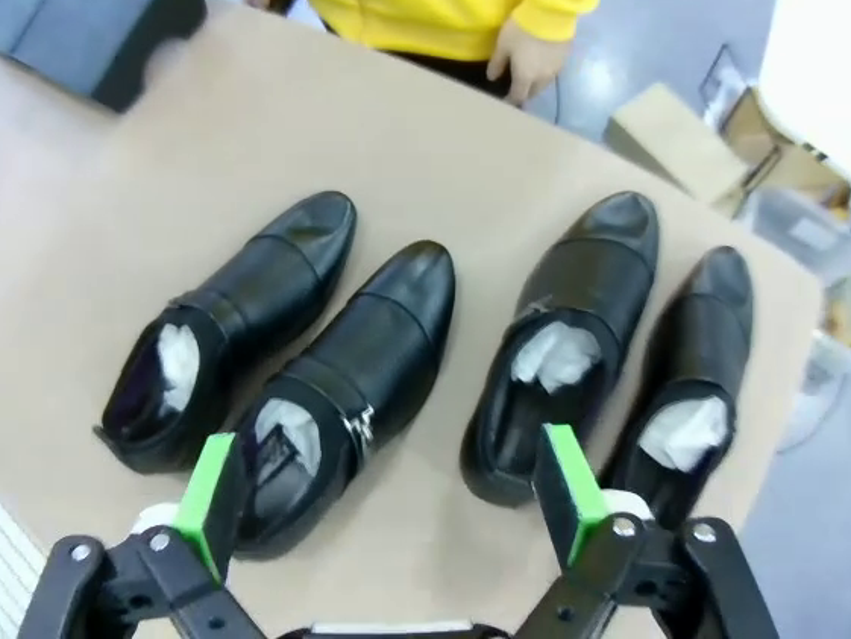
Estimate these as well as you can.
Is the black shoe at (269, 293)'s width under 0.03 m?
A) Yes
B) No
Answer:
B
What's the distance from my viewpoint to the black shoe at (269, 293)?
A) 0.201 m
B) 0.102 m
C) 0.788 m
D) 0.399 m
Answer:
D
